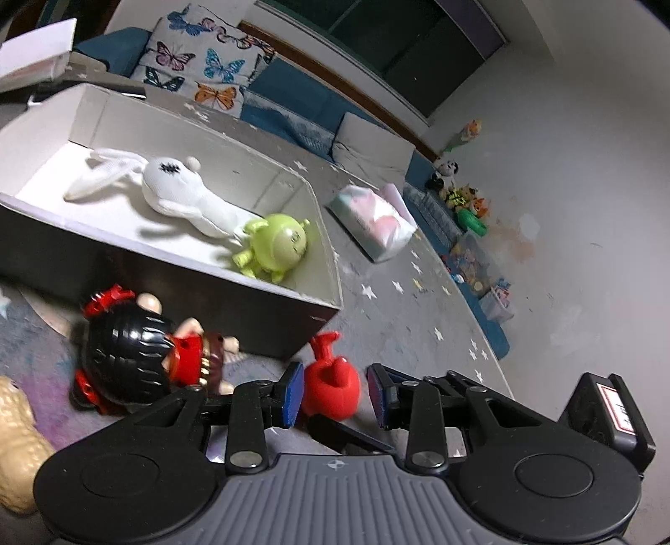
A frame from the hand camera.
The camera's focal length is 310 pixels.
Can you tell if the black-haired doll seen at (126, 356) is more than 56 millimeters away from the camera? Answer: yes
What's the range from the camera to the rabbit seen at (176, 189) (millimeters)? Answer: 209 millimeters
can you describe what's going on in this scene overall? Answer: a black two-fingered gripper is reaching over a grey table decorated with stars, with a small red toy between its fingers. an open box holding a white toy and a green one sits on the table, and a doll with black hair lies nearby. behind the table there's a blue bench seat with cushions and some more toys.
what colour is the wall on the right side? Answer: pale grey or off-white
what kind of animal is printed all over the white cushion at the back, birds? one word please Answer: butterflies
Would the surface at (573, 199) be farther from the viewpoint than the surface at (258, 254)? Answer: yes
